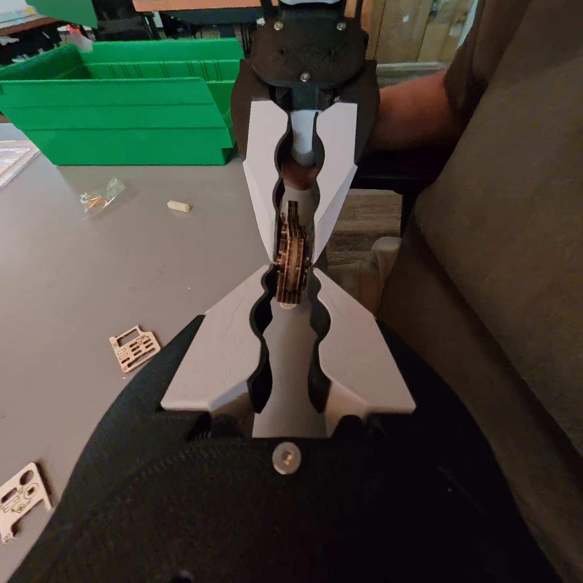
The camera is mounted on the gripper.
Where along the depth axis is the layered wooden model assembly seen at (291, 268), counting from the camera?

Approx. 14.0 cm

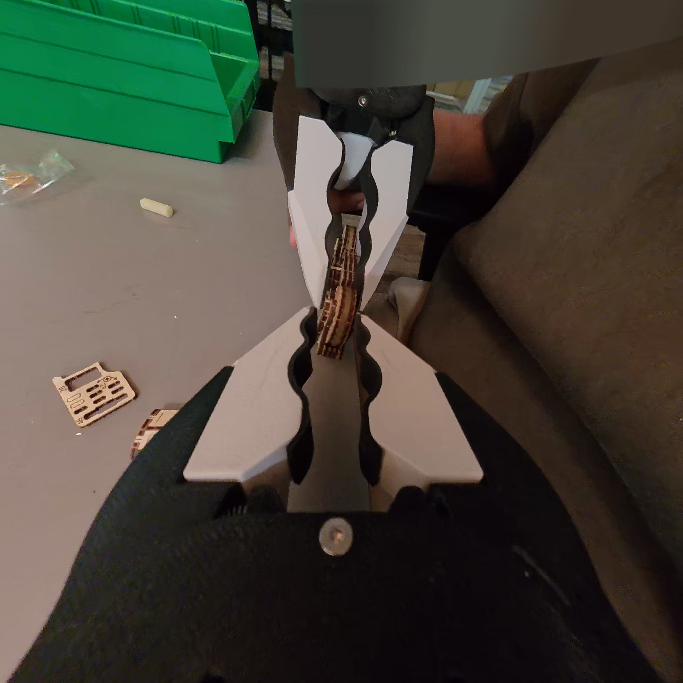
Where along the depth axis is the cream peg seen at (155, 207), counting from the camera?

Approx. 25.4 cm

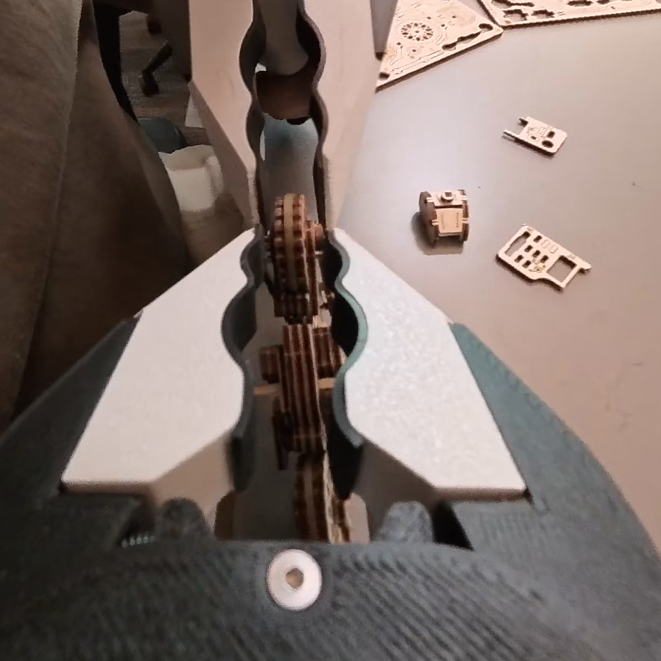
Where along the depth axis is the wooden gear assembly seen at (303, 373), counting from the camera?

Approx. 14.3 cm

